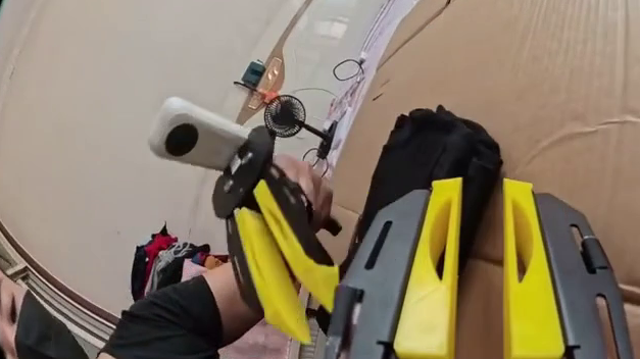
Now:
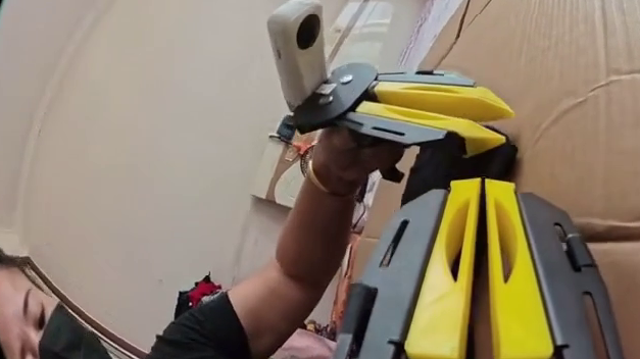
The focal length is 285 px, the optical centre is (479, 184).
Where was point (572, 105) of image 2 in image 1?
[577, 132]
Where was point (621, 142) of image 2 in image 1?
[626, 195]
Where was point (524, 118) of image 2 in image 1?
[518, 127]
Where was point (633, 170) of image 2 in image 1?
[634, 230]
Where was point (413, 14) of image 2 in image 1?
out of view
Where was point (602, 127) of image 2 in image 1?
[608, 171]
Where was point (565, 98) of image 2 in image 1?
[570, 121]
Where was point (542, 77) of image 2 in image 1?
[545, 85]
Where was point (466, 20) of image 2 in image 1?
out of view
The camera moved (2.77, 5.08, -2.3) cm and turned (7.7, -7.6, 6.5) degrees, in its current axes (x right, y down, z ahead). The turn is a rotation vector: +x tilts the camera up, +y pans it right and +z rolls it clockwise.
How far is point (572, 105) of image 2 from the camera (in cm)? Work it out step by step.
In image 1: (577, 132)
Lens distortion: small
Without the rotation = (577, 132) rotated by (-7.7, 7.6, -6.5) degrees = (614, 156)
Disparity in y = 156 - 105 = 51 px
Pixels from centre = 156 - 184 = -28 px
Depth = (focal length · move down - pixels from centre · move ahead) / disparity = (285 · 5.08 - (-28) · (-2.3)) / 51 = (1447.8 - 64.4) / 51 = 1383.4 / 51 = 27.1 cm
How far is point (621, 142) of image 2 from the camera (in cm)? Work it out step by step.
In image 1: (626, 195)
Lens distortion: too large to triangulate
Depth ≈ 19.9 cm
